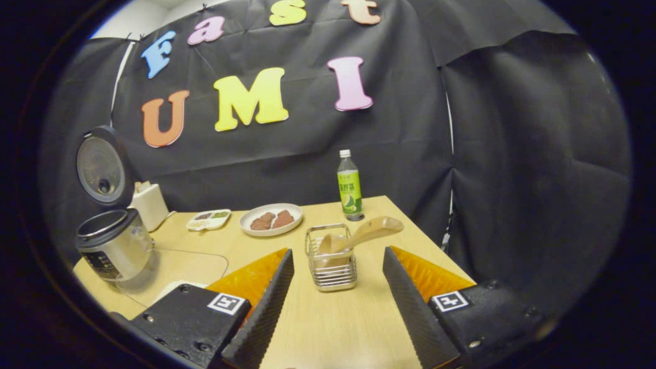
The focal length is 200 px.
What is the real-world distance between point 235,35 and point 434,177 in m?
1.29

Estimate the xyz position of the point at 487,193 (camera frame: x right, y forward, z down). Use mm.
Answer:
(662, 635, 56)

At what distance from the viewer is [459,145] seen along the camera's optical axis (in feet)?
2.46

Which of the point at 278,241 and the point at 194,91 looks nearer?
the point at 278,241

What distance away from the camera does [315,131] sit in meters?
0.81

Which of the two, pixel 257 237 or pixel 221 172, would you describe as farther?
pixel 221 172

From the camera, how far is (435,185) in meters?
0.84

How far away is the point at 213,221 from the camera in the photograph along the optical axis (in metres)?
0.60

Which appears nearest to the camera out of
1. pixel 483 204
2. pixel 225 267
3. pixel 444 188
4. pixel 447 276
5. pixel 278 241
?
pixel 447 276

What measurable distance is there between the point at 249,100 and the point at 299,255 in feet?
2.52

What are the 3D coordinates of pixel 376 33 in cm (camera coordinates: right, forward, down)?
(23.5, 68.6, -83.9)

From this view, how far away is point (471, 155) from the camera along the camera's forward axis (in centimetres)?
68.9

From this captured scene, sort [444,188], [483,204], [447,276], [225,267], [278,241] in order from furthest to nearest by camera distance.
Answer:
[444,188] > [483,204] > [278,241] > [225,267] > [447,276]

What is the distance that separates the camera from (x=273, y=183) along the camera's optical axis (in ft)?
2.79

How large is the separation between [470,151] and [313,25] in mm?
1033

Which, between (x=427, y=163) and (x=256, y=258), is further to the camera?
(x=427, y=163)

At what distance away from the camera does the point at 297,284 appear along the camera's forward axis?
313 millimetres

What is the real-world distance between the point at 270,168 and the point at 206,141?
1.113 feet

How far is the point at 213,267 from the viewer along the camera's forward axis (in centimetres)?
35.3

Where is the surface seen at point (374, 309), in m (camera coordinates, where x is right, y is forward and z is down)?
(0.066, 0.232, 0.211)

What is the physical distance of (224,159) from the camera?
2.601 feet

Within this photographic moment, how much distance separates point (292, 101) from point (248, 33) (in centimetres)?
54.5

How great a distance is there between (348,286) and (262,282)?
0.23 m
